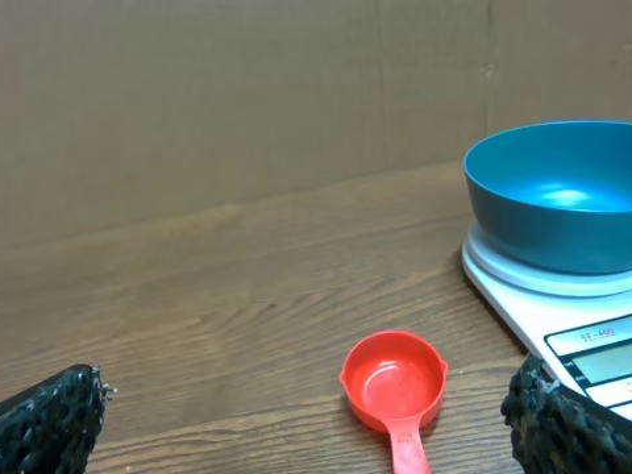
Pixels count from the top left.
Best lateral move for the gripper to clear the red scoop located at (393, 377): left.
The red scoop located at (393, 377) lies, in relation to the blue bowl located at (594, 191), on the left side of it in the image.
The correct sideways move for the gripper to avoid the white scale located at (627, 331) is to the left.
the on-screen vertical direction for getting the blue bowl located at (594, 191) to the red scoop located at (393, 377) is down
